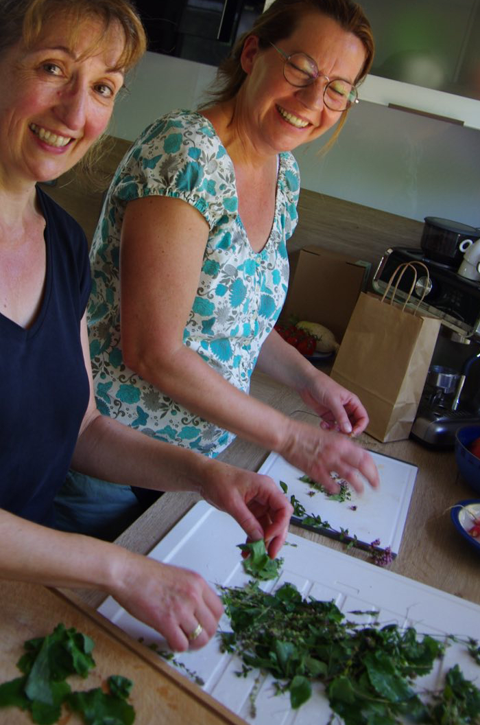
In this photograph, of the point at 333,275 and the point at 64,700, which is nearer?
the point at 64,700

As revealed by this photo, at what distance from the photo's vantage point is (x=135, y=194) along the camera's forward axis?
1.20 m

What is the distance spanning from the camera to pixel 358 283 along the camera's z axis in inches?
87.3

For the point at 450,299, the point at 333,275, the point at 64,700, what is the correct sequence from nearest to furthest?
the point at 64,700, the point at 450,299, the point at 333,275

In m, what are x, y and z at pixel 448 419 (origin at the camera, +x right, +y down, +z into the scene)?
(0.42, 0.11, 1.65)

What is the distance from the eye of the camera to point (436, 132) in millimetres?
2261

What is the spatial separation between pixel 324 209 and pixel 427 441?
97 centimetres

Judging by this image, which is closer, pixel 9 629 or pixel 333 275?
pixel 9 629

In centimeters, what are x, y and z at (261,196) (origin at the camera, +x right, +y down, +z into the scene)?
(4, -30, 143)

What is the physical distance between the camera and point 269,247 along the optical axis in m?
1.41

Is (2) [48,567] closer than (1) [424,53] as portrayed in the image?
Yes

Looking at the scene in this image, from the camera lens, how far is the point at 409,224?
2328 mm

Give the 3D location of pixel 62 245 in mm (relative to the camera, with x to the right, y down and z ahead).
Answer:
(-239, -158, 1059)

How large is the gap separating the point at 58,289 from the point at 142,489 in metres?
0.48

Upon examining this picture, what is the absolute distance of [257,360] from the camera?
63.7 inches

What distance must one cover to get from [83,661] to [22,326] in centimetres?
39

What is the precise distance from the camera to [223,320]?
1.30 m

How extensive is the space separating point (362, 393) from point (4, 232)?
920mm

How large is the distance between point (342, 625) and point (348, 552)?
22 centimetres

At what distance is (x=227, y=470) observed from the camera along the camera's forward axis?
1.03 metres

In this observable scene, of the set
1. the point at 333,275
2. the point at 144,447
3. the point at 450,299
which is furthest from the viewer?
the point at 333,275

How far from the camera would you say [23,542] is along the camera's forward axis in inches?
31.3

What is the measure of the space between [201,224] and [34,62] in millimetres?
393
